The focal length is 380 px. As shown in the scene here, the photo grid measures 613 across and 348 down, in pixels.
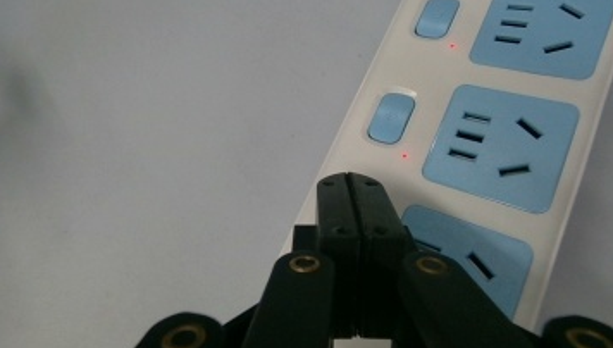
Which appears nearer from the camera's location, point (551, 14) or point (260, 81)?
point (551, 14)

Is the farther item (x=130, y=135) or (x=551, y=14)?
(x=130, y=135)

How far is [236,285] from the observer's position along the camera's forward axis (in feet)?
0.50

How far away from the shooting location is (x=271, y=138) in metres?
0.17

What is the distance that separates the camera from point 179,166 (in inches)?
7.36

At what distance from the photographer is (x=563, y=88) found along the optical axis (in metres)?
0.11

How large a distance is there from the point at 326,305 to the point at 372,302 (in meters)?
0.02

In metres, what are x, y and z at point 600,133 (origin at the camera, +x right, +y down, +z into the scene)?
(0.099, -0.014, 0.125)

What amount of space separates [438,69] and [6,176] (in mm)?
267

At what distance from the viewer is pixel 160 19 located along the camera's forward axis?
0.24 meters

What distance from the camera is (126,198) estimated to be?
0.19 meters

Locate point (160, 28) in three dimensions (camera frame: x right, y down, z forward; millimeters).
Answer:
(-92, -92, 236)

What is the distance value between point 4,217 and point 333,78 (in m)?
0.21

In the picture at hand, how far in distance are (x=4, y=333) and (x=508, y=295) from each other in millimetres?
233

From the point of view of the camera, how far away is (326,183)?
0.311 feet

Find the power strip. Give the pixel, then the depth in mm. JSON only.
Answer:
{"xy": [495, 131], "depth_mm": 108}

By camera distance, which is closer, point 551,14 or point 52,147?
point 551,14

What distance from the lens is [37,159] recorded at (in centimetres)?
23.4
